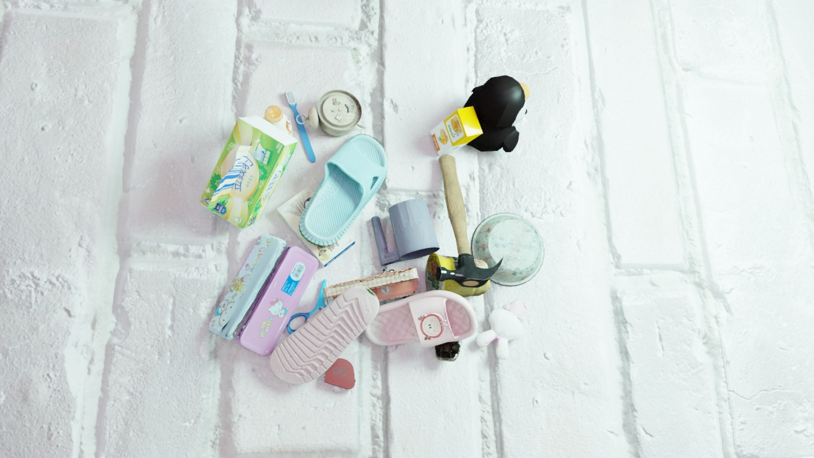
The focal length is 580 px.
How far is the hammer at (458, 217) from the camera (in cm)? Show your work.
Edges: (449, 154), (443, 282)
Real size across the line of sight ≈ 25.4 cm
Apparent size = √((449 - 443)² + (282 - 154)²) = 128 px
Distance from the camera = focal length · real size / apparent size = 580 · 25.4 / 128 = 115.1 cm
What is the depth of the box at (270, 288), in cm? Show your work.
Edges: (281, 238), (227, 339)
Real size across the line of sight ≈ 21.8 cm
Apparent size = √((281 - 227)² + (339 - 238)²) = 115 px
Distance from the camera = focal length · real size / apparent size = 580 · 21.8 / 115 = 109.9 cm
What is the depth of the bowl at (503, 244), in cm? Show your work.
Edges: (471, 249), (544, 249)
Real size across the line of sight ≈ 15.0 cm
Apparent size = 544 - 471 = 73 px
Distance from the camera = focal length · real size / apparent size = 580 · 15.0 / 73 = 119.2 cm
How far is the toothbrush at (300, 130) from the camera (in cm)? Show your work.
Edges: (288, 91), (313, 162)
Real size across the line of sight ≈ 15.8 cm
Apparent size = √((313 - 288)² + (162 - 91)²) = 75 px
Distance from the camera = focal length · real size / apparent size = 580 · 15.8 / 75 = 122.2 cm
